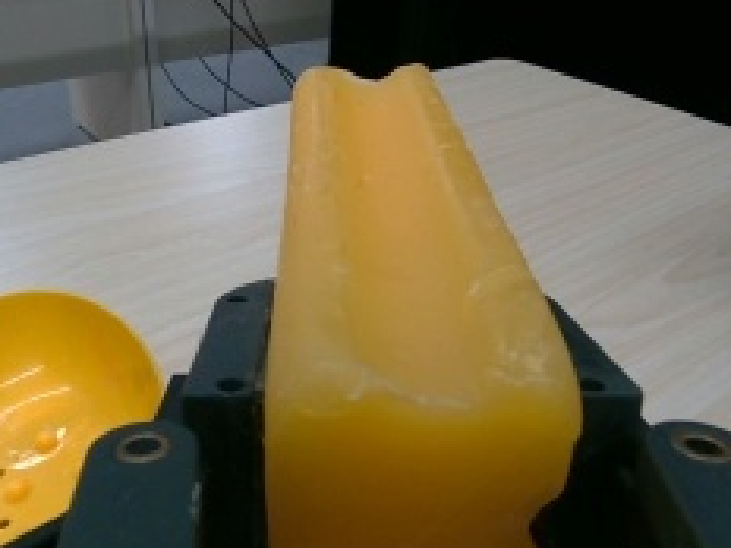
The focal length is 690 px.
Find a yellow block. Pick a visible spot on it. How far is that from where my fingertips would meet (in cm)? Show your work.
Where the fingertips would meet: pixel (382, 332), depth ≈ 11.4 cm
Yellow block: pixel (420, 373), depth ≈ 6.9 cm
Forward = object depth - fingertip depth = 6.9 - 11.4 = -4.5 cm
Right of the fingertips ≈ 0.0 cm
Down from the fingertips ≈ 0.1 cm
Distance = √(forward² + right² + down²) = √((-4.5)² + 0.0² + 0.1²) = 4.5 cm
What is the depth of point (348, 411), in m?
0.065
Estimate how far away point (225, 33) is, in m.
1.764
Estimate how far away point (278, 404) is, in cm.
6.7
